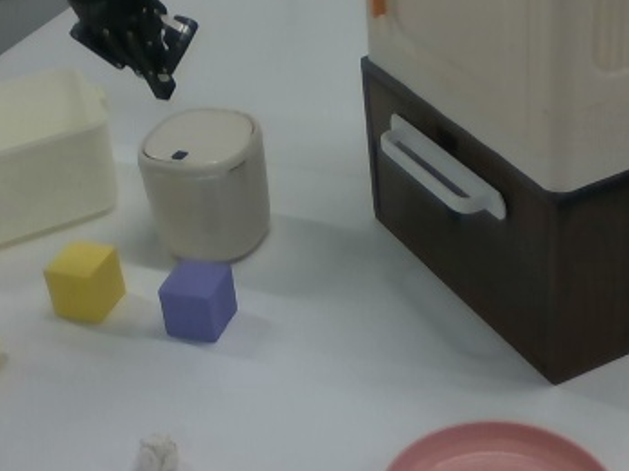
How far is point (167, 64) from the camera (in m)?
1.00
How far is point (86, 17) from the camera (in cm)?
93.9
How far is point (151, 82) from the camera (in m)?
1.04
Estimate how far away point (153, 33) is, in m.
0.97
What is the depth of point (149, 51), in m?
0.99
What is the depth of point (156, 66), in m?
1.01
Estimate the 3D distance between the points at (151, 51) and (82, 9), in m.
0.09
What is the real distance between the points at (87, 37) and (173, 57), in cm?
8.6
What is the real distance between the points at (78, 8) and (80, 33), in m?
0.08
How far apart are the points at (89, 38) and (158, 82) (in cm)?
7.5
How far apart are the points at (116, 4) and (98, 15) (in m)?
0.02
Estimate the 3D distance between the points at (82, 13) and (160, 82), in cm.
12.3
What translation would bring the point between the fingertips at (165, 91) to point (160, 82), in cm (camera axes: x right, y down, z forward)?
-0.3, -0.6, -2.4
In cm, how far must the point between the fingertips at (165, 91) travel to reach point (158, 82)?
2.8
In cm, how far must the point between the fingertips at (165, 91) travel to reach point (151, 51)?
7.0
